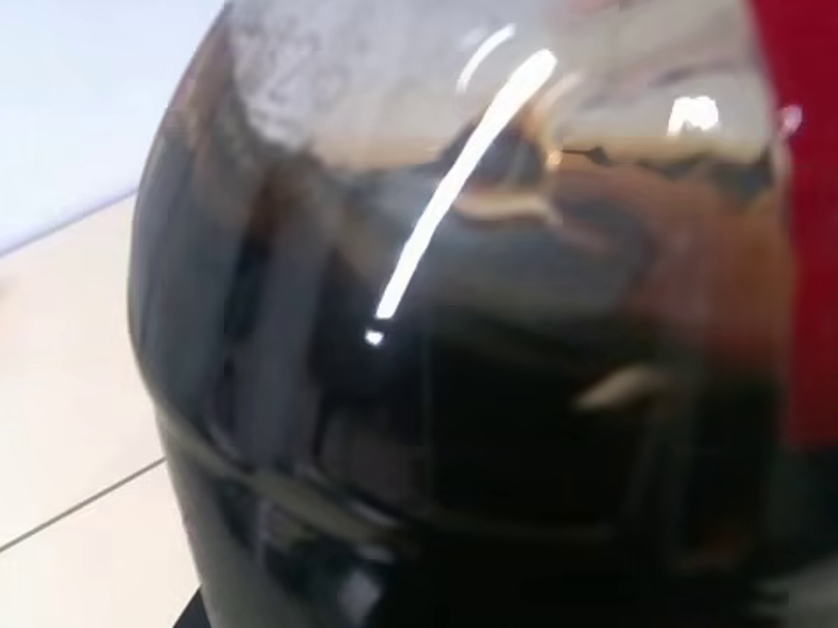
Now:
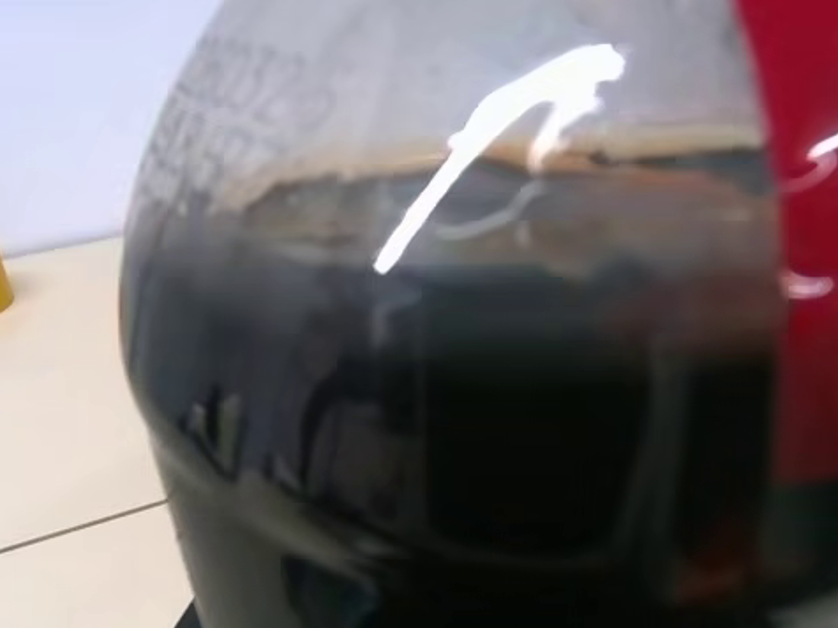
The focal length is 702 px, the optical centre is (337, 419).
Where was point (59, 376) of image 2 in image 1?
[28, 376]
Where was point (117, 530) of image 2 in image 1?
[95, 516]
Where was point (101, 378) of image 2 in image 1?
[68, 368]
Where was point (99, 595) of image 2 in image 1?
[84, 585]
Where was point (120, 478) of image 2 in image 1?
[94, 464]
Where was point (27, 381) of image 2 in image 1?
out of view
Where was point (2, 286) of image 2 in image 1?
out of view
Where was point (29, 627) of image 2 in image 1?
out of view
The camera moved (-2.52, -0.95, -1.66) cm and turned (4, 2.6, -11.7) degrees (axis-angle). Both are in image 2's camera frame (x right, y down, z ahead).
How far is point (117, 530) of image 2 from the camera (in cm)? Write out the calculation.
Same point in image 1: (95, 516)
Lens distortion: small
With the camera's turn undone = (95, 516) rotated by (-4, -2.6, 11.7) degrees = (36, 512)
Disparity in x = 36 - 117 = -81 px
Pixels from centre = 36 - 337 = -301 px
Depth = (focal length × move right - pixels from centre × move ahead) / disparity = (702 × (-2.52) - (-301) × (-1.66)) / (-81) = (-1769.04 - 499.66) / (-81) = -2268.7 / (-81) = 28.0 cm
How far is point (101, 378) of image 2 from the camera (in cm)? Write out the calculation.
Same point in image 1: (68, 368)
Lens distortion: small
With the camera's turn undone = (68, 368) rotated by (-4, -2.6, 11.7) degrees = (44, 359)
Disparity in x = 44 - 101 = -57 px
Pixels from centre = 44 - 337 = -293 px
Depth = (focal length × move right - pixels from centre × move ahead) / disparity = (702 × (-2.52) - (-293) × (-1.66)) / (-57) = (-1769.04 - 486.38) / (-57) = -2255.42 / (-57) = 39.6 cm
